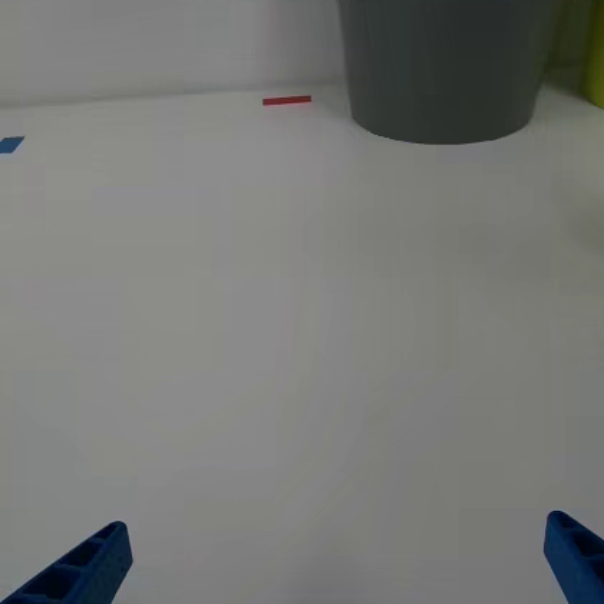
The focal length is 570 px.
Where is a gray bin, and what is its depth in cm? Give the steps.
Location: (431, 27)
Opposite edges: (343, 27), (553, 27)
Apparent span = 553 - 343 = 210 px
Real span ≈ 15.2 cm
Distance = focal length * real span / apparent span = 570 * 15.2 / 210 = 41.3 cm
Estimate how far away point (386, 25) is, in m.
0.389
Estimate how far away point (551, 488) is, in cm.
20.2
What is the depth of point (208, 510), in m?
0.202
